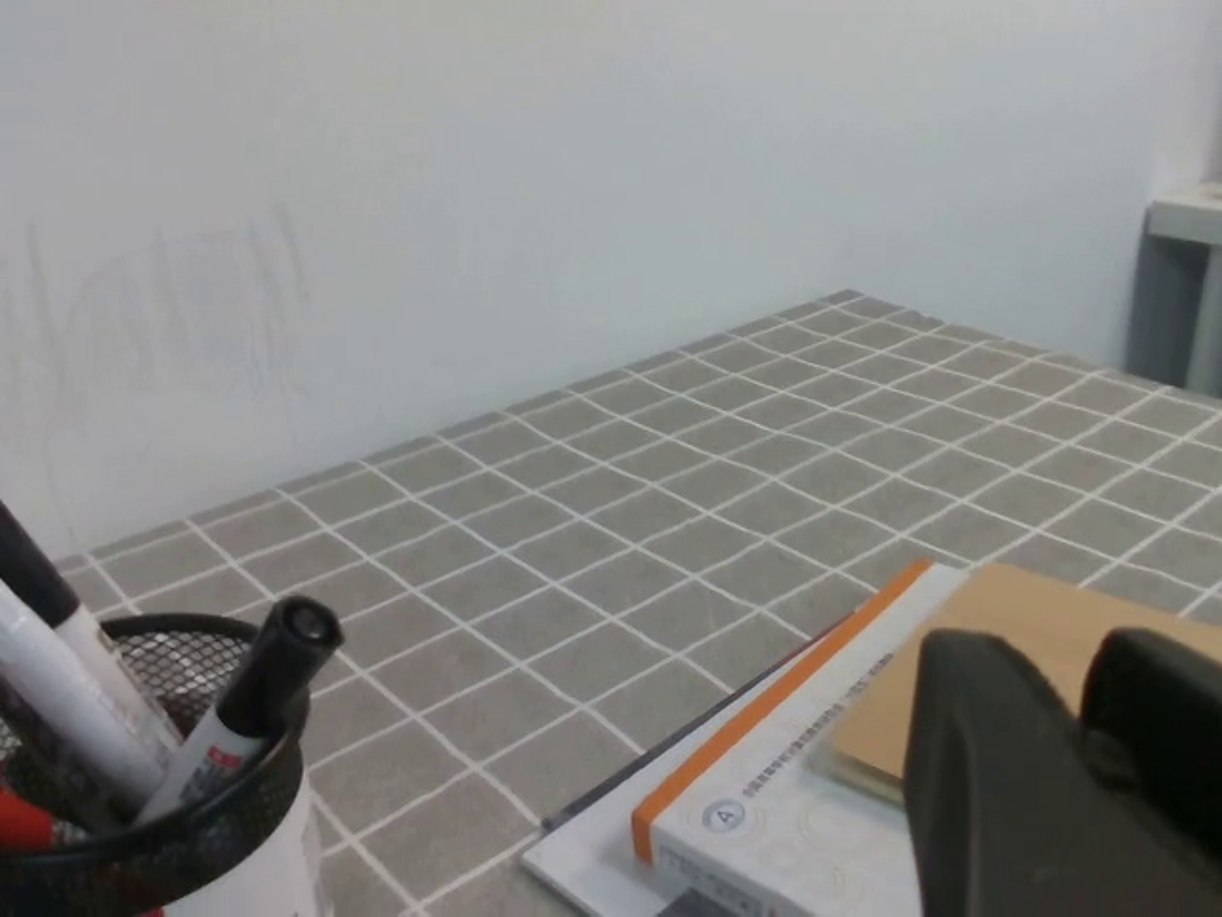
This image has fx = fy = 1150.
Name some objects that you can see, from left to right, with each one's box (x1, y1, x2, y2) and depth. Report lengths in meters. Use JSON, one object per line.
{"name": "black mesh pen holder", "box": [0, 613, 309, 917], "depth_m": 0.311}
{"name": "whiteboard marker", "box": [0, 501, 181, 766], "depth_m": 0.274}
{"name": "whiteboard marker", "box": [0, 583, 166, 812], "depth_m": 0.275}
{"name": "whiteboard marker", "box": [136, 596, 344, 823], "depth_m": 0.248}
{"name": "white orange book", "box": [632, 564, 968, 917], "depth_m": 0.343}
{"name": "brown cardboard notebook", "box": [831, 564, 1222, 800], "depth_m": 0.418}

